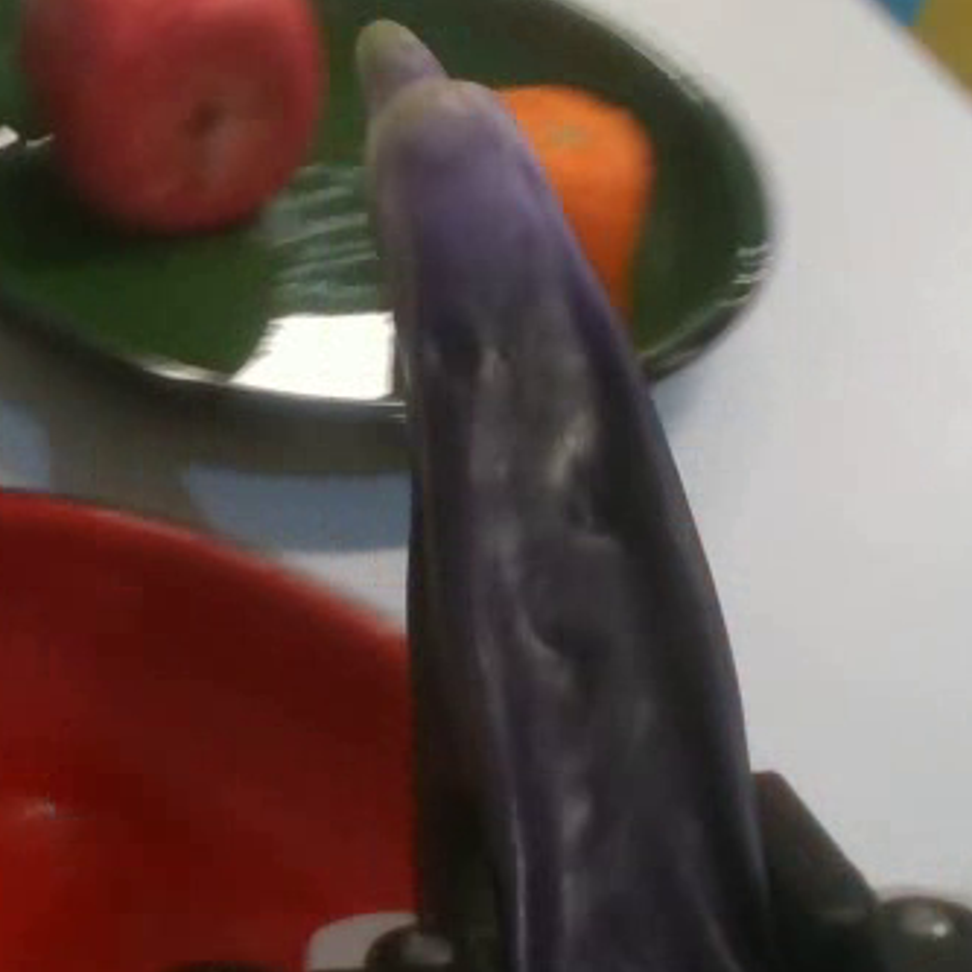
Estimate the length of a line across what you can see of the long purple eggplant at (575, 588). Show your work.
Real size ≈ 3.0 cm
Opposite edges: (411, 612), (708, 569)
Size in pixels = √((708 − 411)² + (612 − 569)²) = 300 px
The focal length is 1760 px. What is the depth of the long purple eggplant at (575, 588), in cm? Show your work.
Depth = focal length × real size ÷ size in pixels = 1760 × 3.0 ÷ 300 = 17.6 cm
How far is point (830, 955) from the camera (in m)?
0.150
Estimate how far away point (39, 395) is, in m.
0.396
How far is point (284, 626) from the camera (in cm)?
31.1
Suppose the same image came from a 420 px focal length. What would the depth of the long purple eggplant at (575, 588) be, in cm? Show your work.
Depth = focal length × real size ÷ size in pixels = 420 × 3.0 ÷ 300 = 4.2 cm
